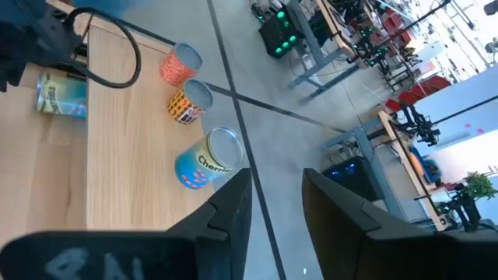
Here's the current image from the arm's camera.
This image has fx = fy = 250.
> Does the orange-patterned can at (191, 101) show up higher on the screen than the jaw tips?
Yes
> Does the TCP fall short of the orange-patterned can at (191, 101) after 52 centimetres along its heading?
No
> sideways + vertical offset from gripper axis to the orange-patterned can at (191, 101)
Left 10.9 centimetres; down 3.4 centimetres
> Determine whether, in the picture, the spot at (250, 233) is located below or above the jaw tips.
Below
